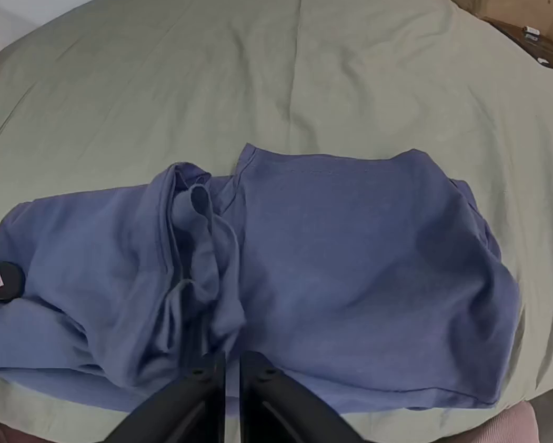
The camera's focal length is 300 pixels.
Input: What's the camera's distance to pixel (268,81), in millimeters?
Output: 310 mm.
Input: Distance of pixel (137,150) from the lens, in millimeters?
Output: 269 mm.
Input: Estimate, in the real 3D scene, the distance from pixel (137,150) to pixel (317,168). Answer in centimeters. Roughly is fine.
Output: 18 cm.
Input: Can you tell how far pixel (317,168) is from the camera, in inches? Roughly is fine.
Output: 8 in.
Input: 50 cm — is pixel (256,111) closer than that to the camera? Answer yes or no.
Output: Yes.
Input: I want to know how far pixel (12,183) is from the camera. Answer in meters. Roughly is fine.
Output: 0.27 m.
